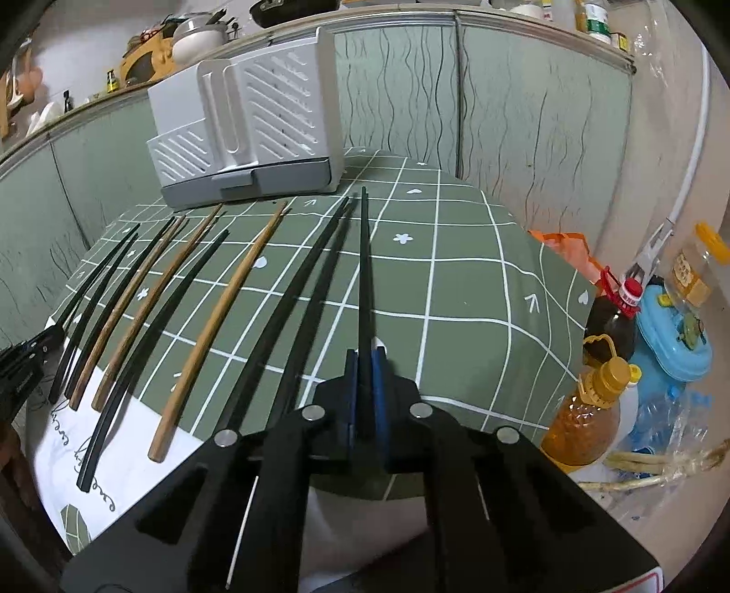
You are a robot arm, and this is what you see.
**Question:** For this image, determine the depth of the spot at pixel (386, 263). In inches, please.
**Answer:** 7.3 in

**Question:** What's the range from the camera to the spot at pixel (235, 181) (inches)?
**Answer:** 10.5 in

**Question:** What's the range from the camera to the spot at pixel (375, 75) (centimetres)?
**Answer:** 48.8 cm

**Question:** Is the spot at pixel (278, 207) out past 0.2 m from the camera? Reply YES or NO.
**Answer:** YES

